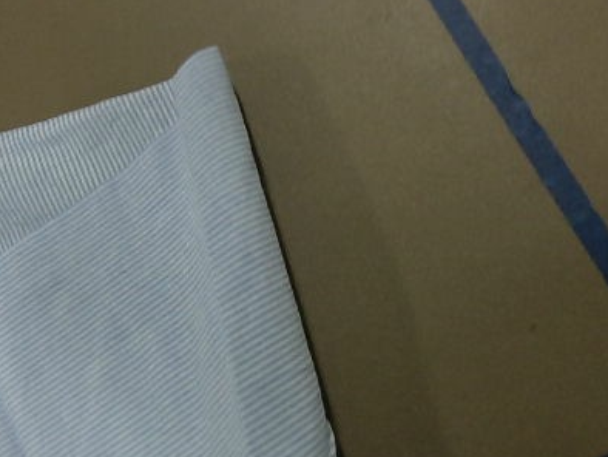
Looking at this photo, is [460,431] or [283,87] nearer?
[460,431]

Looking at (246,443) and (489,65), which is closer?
(246,443)

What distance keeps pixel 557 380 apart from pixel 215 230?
131mm

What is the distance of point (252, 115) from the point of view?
293 mm

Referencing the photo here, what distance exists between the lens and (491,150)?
0.267 meters

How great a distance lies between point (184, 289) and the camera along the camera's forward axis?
0.279 m

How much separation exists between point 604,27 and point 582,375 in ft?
0.411

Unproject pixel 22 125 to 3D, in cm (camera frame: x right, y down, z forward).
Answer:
(-12.9, -4.7, 32.2)

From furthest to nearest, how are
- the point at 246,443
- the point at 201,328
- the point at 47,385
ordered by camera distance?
the point at 47,385 > the point at 201,328 > the point at 246,443

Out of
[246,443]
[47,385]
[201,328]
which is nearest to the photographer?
[246,443]

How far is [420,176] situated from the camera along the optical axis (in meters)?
0.272

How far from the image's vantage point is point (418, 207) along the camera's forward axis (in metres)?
0.270

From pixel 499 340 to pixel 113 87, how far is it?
0.633 feet

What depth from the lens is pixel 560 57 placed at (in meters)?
0.267

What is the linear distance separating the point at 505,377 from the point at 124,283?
151 millimetres

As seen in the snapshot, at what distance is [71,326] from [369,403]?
12.7 cm

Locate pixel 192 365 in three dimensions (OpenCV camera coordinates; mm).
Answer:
(-43, 52, 271)

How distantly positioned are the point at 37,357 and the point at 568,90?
9.21 inches

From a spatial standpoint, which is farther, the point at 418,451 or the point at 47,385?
the point at 47,385

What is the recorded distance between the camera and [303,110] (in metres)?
0.288

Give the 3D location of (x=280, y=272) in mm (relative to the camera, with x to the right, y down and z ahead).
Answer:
(-9, 16, 256)

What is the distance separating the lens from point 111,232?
11.63 inches

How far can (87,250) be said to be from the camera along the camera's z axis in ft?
0.974
